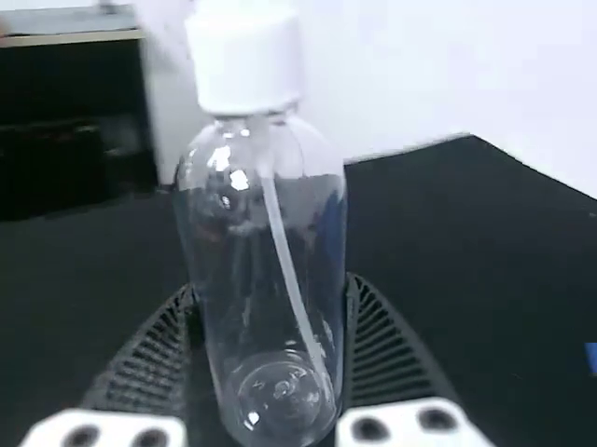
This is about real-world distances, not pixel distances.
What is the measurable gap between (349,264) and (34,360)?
0.198 m

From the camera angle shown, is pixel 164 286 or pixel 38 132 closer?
pixel 164 286

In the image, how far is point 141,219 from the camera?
1.093 ft

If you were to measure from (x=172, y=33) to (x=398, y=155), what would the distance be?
115.4cm

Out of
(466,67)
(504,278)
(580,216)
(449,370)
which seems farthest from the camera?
(466,67)

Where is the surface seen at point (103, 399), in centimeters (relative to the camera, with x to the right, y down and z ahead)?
(-3.7, 3.5, 8.2)

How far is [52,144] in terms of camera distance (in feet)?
4.844

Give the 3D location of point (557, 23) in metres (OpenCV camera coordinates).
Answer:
(0.245, -0.181, 0.392)

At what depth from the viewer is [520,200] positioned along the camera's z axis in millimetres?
372

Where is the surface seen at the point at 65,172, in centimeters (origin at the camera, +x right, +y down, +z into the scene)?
(-81.9, -16.7, 153.6)

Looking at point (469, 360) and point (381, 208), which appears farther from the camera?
point (381, 208)

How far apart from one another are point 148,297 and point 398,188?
237mm

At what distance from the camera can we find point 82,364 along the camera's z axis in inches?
8.96

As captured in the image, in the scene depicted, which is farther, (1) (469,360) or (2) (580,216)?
(2) (580,216)

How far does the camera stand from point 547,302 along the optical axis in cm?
26.8

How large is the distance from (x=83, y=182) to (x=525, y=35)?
153.8 centimetres

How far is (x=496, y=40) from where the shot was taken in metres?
0.452

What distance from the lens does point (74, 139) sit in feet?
4.938

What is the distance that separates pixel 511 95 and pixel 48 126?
1.468 meters

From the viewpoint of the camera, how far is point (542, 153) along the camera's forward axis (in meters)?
0.429

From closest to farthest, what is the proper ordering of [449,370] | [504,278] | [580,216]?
1. [449,370]
2. [504,278]
3. [580,216]

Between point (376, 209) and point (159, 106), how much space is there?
140.1cm

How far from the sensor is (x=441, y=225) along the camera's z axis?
1.111 feet
